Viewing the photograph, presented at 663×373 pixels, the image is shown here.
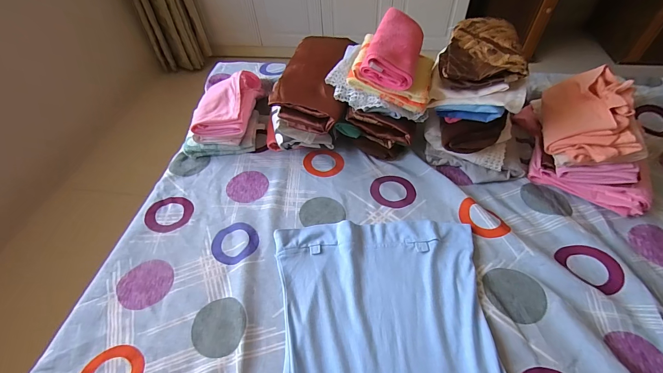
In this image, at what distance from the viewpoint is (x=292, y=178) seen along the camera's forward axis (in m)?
0.71

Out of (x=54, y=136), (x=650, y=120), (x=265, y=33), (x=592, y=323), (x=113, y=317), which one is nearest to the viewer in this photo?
(x=592, y=323)

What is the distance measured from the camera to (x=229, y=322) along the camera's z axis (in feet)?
1.70

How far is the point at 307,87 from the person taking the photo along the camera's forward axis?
2.082ft

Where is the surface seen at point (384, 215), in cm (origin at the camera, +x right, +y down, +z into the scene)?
(10.9, 5.9, 63.9)

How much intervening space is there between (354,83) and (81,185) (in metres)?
1.46

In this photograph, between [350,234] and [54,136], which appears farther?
[54,136]

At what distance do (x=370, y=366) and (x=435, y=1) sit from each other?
1.52 metres

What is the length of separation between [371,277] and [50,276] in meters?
1.55

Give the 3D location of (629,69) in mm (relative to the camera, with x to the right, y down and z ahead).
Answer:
(1453, -570, 1525)

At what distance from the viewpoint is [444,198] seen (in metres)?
0.65

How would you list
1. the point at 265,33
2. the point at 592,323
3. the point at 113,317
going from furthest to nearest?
the point at 265,33 > the point at 113,317 > the point at 592,323

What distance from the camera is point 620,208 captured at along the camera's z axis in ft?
1.94

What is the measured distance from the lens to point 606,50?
5.098 ft

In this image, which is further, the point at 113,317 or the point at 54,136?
the point at 54,136

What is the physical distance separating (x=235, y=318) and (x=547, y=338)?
19.33 inches

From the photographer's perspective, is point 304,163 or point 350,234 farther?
point 304,163

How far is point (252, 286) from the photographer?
54.7 centimetres

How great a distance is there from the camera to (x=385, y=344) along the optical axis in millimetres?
484

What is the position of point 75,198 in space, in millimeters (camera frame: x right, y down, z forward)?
(-1156, 56, 1415)

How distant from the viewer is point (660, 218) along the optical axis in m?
0.60

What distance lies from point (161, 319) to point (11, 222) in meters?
1.08

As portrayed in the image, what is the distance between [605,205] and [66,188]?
1.84 meters
